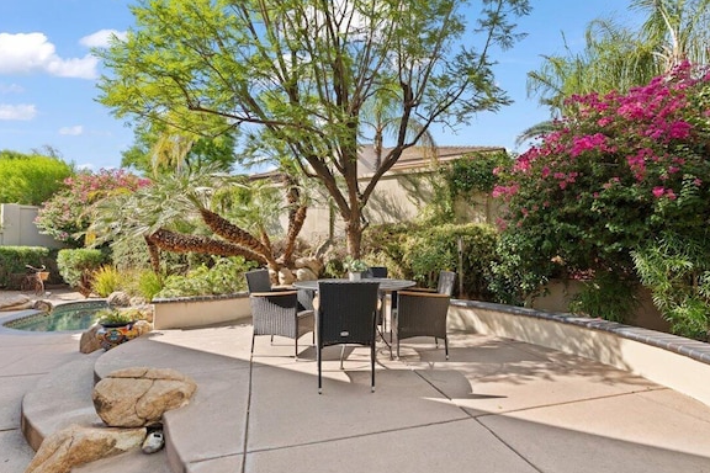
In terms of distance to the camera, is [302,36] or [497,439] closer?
[497,439]

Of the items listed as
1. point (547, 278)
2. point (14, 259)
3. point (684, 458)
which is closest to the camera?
point (684, 458)

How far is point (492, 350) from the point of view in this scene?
16.8 ft

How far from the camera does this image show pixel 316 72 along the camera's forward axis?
6687mm

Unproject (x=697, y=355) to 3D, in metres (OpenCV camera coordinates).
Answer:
(2.88, 1.00, 3.40)

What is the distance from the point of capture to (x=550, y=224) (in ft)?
17.9

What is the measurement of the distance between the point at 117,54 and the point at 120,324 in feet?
12.3

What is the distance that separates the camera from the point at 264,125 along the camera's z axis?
6.80 meters

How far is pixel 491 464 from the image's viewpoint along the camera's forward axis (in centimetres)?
245

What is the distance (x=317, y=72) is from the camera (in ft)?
22.0

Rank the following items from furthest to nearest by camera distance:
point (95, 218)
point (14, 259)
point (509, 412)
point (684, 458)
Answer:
1. point (14, 259)
2. point (95, 218)
3. point (509, 412)
4. point (684, 458)

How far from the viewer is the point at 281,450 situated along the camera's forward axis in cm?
267

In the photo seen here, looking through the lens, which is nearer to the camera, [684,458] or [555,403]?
[684,458]

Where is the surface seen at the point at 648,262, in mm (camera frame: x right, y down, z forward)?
(3207, 289, 4436)

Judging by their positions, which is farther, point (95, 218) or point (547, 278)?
point (95, 218)

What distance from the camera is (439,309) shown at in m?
4.64

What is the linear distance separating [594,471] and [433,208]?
326 inches

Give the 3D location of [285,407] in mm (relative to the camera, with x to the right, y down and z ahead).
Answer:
(-561, 1384, 3371)

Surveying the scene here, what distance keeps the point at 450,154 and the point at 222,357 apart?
40.0ft

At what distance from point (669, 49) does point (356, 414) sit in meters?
13.7

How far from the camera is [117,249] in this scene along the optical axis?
12.5m

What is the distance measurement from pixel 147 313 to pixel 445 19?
281 inches

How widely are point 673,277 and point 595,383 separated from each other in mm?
1582
